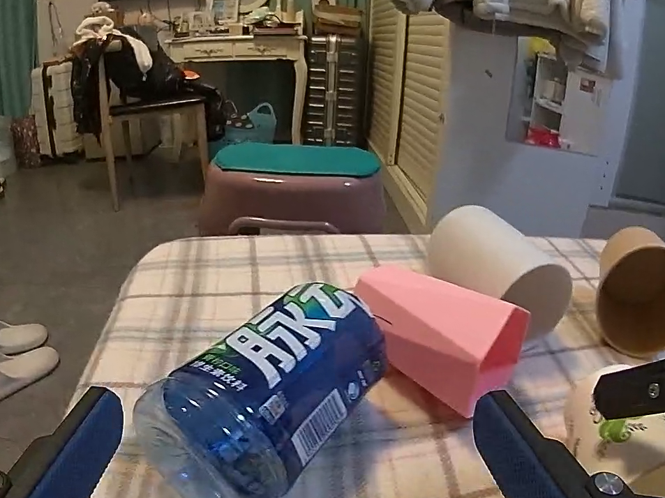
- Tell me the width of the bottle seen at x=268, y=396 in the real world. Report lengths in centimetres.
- 6.2 cm
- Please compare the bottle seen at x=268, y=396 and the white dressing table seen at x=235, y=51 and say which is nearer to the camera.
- the bottle
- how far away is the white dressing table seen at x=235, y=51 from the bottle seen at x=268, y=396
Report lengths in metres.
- 2.261 m
